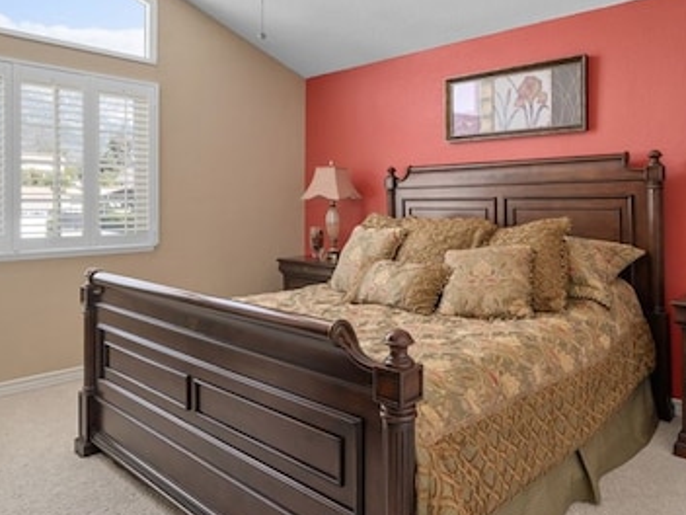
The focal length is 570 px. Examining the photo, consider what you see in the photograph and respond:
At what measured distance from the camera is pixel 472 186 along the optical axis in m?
3.95

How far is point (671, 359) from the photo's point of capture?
3.23 meters

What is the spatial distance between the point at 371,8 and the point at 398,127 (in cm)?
99

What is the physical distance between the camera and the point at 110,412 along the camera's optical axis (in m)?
2.92

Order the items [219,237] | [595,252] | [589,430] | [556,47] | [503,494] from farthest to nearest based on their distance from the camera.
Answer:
[219,237] > [556,47] > [595,252] > [589,430] > [503,494]

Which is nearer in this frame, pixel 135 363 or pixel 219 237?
pixel 135 363

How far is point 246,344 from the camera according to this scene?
2017mm

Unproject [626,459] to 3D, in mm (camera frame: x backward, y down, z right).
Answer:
(-2768, 971, 1385)

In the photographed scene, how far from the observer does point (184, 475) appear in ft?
7.88

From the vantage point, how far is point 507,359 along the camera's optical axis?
211cm

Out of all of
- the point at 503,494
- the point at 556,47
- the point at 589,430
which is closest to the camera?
the point at 503,494

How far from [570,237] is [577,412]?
1.32 meters

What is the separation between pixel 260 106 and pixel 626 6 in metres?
3.07

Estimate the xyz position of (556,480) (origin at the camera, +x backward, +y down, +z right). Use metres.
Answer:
(-2.26, 0.87, 0.84)

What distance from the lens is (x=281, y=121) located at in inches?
207

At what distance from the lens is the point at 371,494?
1618 mm

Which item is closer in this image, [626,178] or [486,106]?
[626,178]

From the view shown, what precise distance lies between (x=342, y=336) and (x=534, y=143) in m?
2.74

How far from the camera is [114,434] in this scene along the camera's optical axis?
9.52ft

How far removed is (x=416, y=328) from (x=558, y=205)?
5.27 ft

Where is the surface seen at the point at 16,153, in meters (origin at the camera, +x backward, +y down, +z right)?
(-3.90, -0.70, -2.13)

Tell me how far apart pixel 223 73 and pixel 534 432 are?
388cm

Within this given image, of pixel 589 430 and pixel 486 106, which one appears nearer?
pixel 589 430
